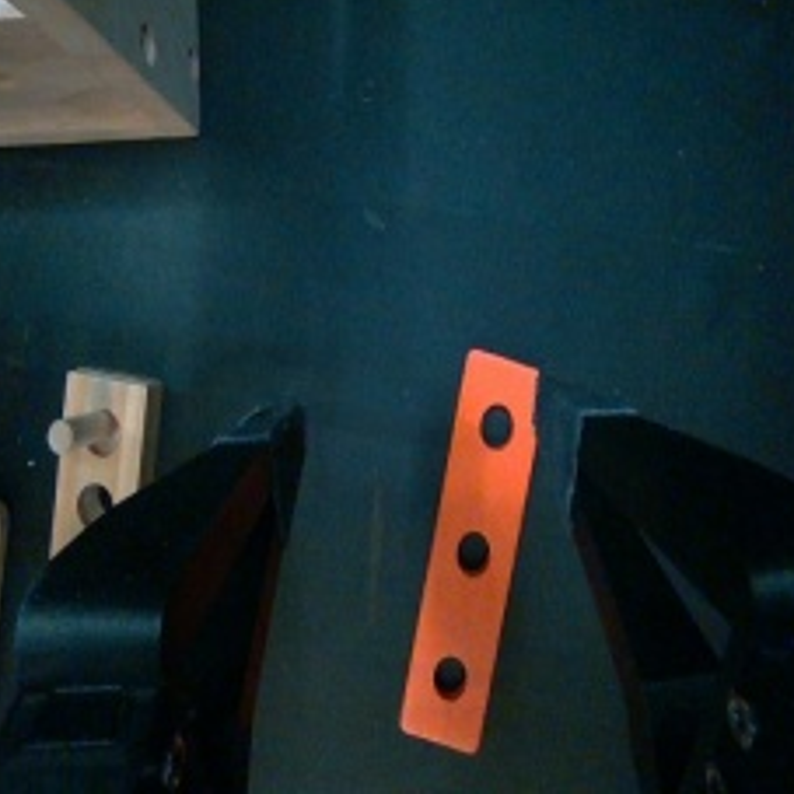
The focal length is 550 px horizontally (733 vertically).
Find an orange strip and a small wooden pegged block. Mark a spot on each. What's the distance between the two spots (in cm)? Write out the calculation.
Orange strip: pixel (487, 487), depth ~ 19.2 cm
Small wooden pegged block: pixel (103, 442), depth ~ 18.8 cm
Difference in the image plane ~ 13.3 cm
Depth difference = 19.2 - 18.8 = 0.4 cm
Straight-line distance = sqrt(difference in the image plane**2 + depth difference**2) = sqrt(13.3**2 + 0.4**2) = 13.3 cm
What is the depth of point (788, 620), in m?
0.070
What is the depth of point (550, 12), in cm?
18.8
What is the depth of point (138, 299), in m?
0.201
